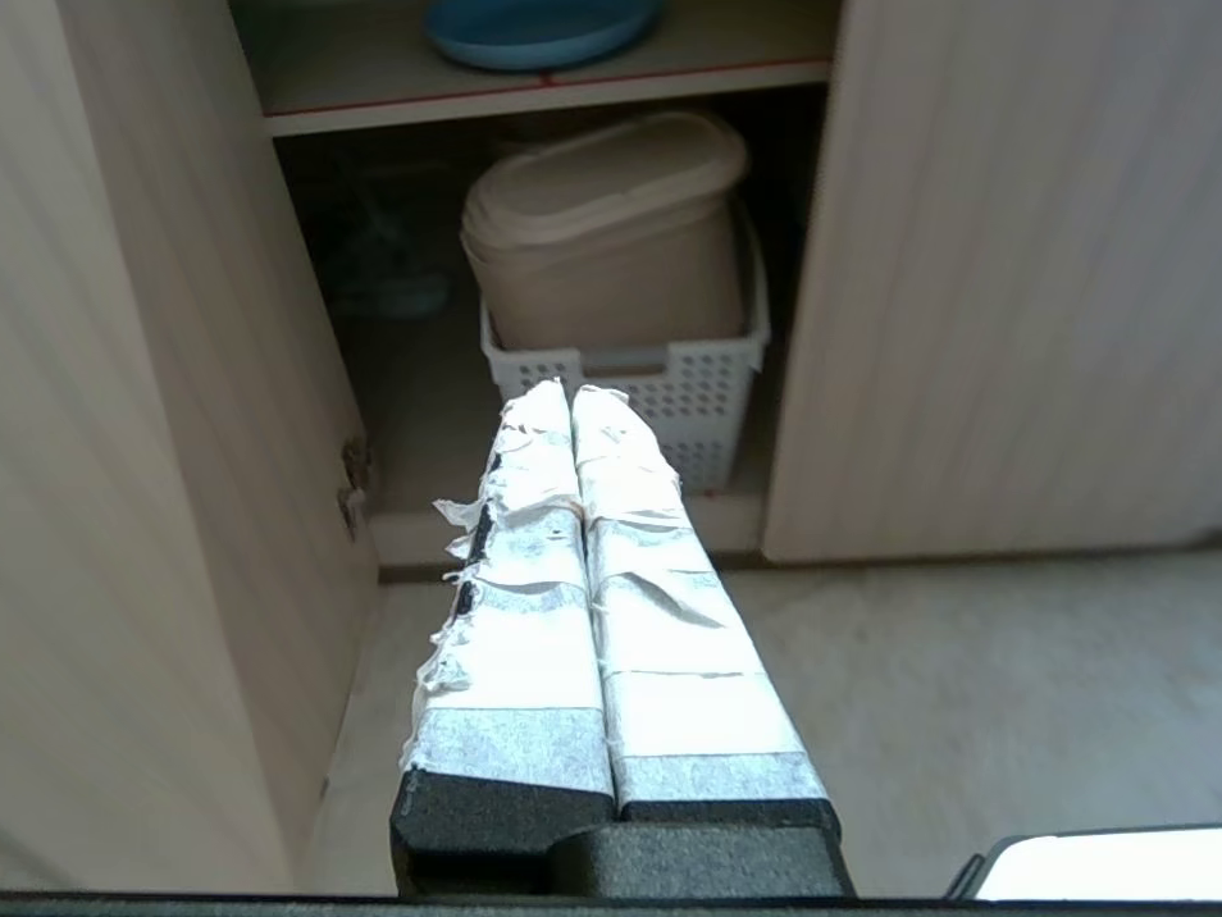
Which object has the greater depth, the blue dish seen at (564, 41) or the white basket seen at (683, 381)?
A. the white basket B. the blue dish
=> A
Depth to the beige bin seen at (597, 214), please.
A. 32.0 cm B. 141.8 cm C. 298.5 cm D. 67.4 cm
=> D
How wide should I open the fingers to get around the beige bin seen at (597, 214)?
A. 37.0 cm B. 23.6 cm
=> B
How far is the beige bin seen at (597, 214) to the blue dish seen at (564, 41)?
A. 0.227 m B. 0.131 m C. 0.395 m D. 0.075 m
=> B
